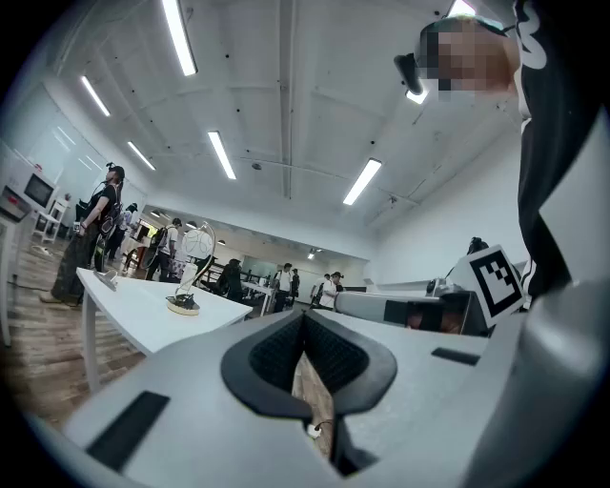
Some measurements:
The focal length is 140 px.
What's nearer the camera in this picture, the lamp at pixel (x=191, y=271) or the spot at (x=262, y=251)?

lamp at pixel (x=191, y=271)

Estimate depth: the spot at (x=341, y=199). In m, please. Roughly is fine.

3.6

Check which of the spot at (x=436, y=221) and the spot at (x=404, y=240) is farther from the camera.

spot at (x=404, y=240)

